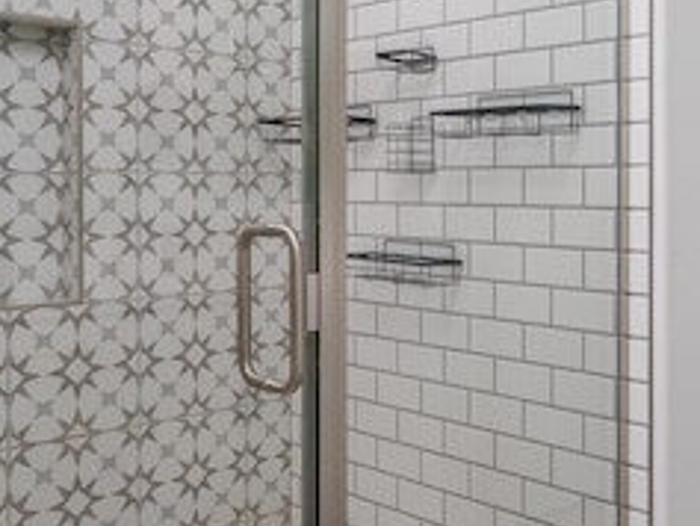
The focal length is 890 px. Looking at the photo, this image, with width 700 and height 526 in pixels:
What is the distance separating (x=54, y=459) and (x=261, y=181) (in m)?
0.57

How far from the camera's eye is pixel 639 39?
5.98 ft

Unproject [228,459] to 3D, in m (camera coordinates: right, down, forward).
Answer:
(-0.19, 0.32, 1.55)

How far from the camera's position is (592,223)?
1.89 meters

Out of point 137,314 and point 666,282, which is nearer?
point 137,314

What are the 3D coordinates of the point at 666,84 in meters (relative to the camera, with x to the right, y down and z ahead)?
(0.68, -0.38, 1.81)

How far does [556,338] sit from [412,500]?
458 millimetres

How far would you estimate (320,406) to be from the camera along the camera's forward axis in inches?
59.0

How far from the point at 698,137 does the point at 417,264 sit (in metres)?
0.71

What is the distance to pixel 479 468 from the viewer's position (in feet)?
6.22

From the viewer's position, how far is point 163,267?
1501mm

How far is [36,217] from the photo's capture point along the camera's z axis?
147 centimetres

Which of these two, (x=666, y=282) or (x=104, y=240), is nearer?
(x=104, y=240)

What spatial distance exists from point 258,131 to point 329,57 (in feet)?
0.55

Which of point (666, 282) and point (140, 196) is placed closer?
point (140, 196)

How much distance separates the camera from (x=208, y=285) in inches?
59.2

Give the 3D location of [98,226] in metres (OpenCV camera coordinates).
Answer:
(-0.39, -0.06, 1.48)

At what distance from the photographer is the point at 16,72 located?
1.45 metres

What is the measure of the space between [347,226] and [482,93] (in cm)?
54

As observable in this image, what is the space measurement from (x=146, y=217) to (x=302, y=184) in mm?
258

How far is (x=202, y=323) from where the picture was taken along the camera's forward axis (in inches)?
59.9
